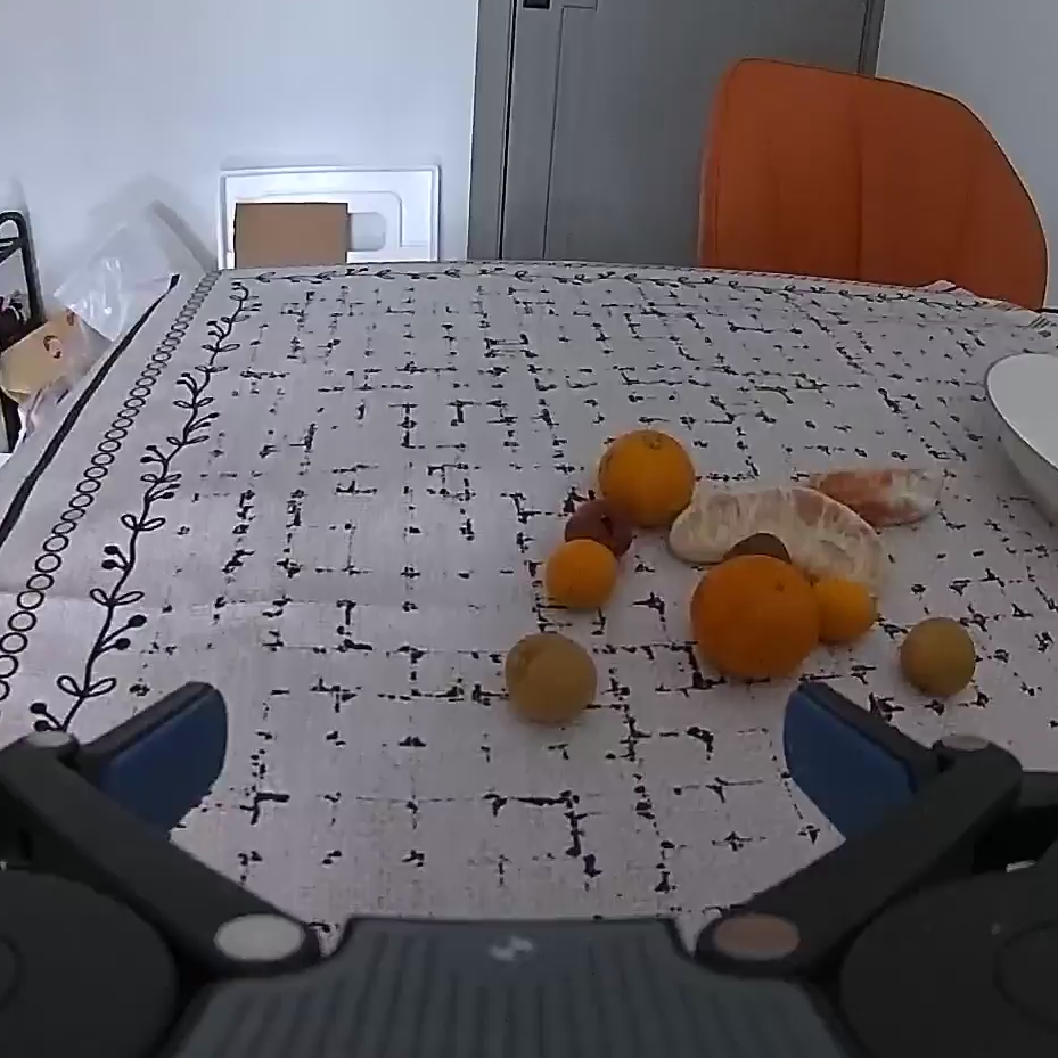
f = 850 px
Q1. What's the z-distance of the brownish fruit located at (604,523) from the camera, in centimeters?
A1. 30.4 centimeters

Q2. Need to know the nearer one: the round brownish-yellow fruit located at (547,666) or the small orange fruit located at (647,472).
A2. The round brownish-yellow fruit

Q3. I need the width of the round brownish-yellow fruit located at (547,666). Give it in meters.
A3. 0.027 meters

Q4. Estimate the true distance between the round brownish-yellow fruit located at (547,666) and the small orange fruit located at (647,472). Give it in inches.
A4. 4.1 inches

